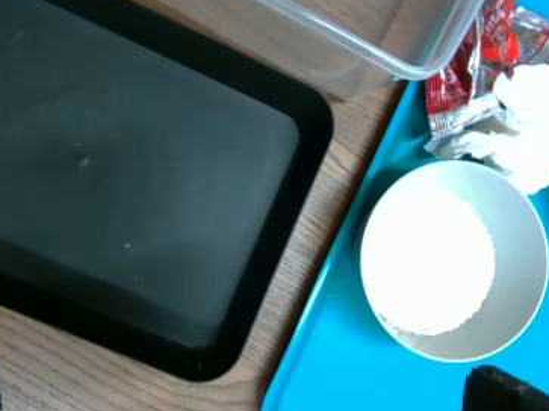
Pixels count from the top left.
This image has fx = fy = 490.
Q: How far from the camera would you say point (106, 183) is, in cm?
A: 30.5 cm
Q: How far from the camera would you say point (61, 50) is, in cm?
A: 30.2 cm
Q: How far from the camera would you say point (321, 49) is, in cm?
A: 26.9 cm
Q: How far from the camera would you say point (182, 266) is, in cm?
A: 31.3 cm
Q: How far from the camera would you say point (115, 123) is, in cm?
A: 30.8 cm
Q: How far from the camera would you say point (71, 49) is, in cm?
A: 30.3 cm
